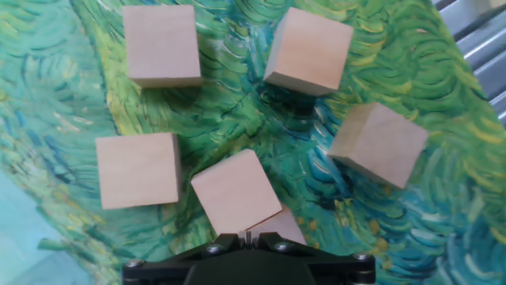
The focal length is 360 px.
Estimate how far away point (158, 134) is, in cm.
29.6
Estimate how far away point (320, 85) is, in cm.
31.7
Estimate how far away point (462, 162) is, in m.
0.394
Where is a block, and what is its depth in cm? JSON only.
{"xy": [378, 142], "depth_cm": 31.9}
